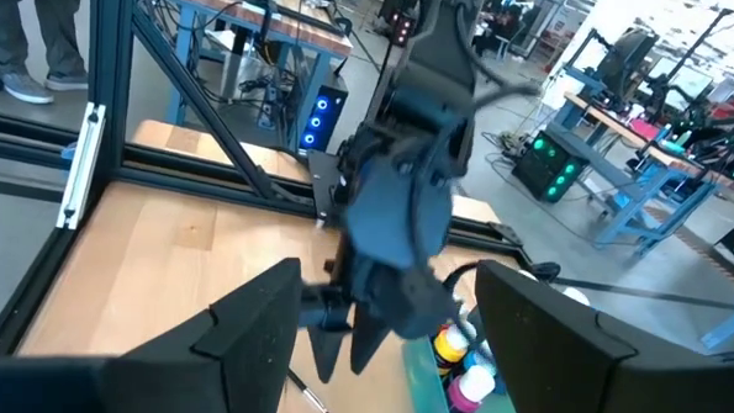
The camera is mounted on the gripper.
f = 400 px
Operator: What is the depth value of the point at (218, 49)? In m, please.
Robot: Roughly 2.85 metres.
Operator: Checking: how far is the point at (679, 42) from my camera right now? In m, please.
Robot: Roughly 3.78 metres.
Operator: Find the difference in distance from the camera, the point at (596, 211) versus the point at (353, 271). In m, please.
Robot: Roughly 3.55 metres.
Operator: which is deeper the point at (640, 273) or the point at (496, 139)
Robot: The point at (496, 139).
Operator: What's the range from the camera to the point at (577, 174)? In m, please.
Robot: Roughly 3.42 metres.
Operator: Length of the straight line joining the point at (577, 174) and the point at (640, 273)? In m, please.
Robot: Roughly 0.90 metres.
